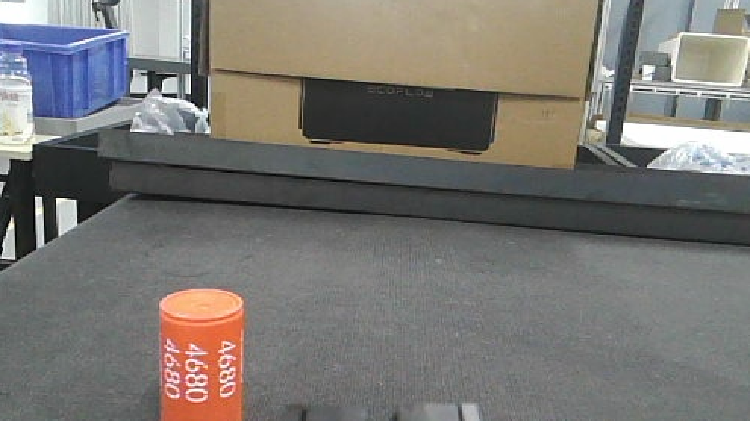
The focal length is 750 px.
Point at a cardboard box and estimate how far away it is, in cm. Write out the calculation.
Position in the image: (400, 55)
Endpoints: (209, 48), (588, 78)
Apparent span = sqrt((588 - 209)**2 + (78 - 48)**2) = 380 px
True span ~ 45.4 cm
Distance from the camera = focal length * true span / apparent span = 750 * 45.4 / 380 = 89.6 cm
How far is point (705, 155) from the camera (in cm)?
162.8
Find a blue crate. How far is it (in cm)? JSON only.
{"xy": [70, 74], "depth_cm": 148.9}
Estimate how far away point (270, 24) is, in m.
0.88
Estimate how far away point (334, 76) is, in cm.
89.5
